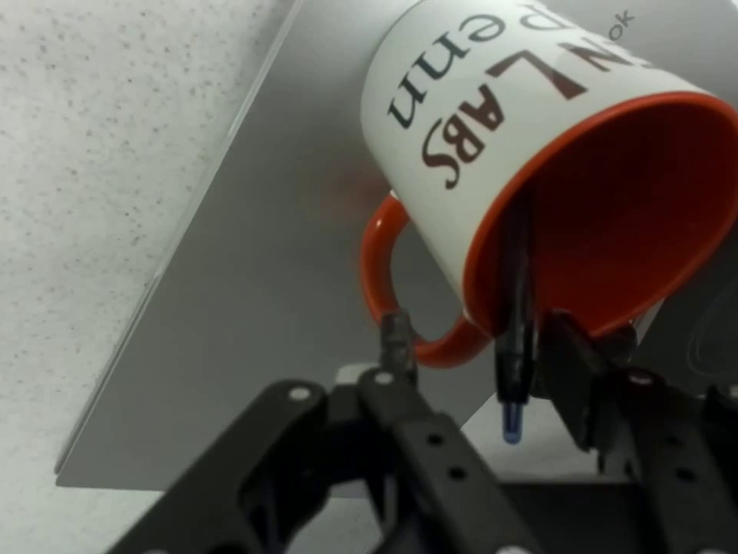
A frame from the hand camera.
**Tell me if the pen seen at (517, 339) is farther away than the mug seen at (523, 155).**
yes

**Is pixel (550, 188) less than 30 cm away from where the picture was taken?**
yes

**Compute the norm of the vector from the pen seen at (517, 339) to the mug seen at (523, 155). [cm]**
5.3

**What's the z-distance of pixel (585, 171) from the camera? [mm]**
187

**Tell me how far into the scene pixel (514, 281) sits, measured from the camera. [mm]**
161

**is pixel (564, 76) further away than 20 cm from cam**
no

